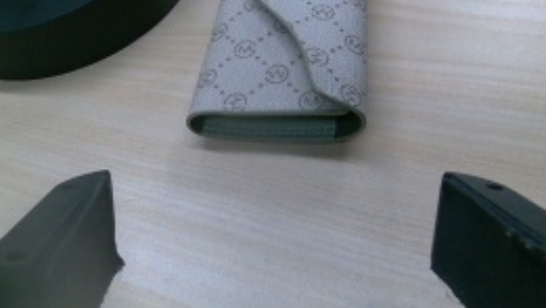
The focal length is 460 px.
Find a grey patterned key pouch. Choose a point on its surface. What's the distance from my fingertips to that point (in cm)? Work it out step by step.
Where the fingertips would meet: pixel (269, 195), depth ≈ 11.2 cm
Grey patterned key pouch: pixel (281, 80), depth ≈ 16.2 cm
Ahead = object depth − fingertip depth = 16.2 − 11.2 = 5.0 cm
Right of the fingertips ≈ 0.8 cm
Down from the fingertips ≈ -3.8 cm
Total distance = √(ahead² + right² + down²) = √(5.0² + 0.8² + (-3.8)²) = 6.3 cm
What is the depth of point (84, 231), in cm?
8.3
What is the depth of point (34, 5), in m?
0.247
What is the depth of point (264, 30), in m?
0.174
